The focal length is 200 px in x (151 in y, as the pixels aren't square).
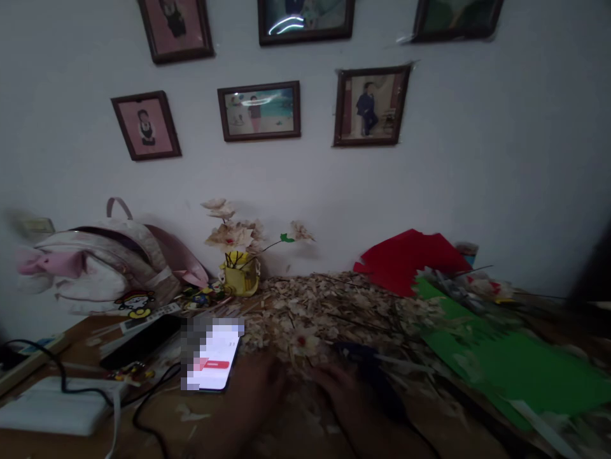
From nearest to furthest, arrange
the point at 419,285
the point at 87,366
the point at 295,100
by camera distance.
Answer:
the point at 87,366
the point at 295,100
the point at 419,285

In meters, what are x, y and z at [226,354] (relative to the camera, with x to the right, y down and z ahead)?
(-0.151, 0.315, 0.361)

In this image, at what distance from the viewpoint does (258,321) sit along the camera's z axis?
46.4cm

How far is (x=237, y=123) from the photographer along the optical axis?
48.9 cm

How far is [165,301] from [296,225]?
1.446ft

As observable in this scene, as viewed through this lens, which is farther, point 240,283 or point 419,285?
point 419,285

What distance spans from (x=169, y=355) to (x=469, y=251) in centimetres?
79.1

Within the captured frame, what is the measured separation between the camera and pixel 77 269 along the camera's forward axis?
32.5 centimetres

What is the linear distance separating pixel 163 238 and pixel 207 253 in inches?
6.07

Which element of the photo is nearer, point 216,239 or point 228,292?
point 216,239

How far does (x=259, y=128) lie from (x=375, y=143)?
0.987 feet

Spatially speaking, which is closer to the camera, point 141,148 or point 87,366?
point 87,366

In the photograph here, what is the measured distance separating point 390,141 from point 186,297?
76.7 cm

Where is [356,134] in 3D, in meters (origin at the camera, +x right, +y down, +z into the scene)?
(0.121, -0.311, 0.513)

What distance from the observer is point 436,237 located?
62.2cm

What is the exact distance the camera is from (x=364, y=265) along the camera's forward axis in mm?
623

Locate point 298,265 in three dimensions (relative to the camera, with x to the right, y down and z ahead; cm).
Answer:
(-2.9, 15.7, 65.5)

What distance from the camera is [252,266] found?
0.57 metres

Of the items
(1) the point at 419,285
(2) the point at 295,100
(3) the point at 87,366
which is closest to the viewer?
(3) the point at 87,366

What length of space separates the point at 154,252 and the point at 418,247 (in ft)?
2.41

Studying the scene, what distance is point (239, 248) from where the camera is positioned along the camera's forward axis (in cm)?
32.6

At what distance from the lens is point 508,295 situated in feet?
1.53

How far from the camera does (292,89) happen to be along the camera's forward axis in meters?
0.47
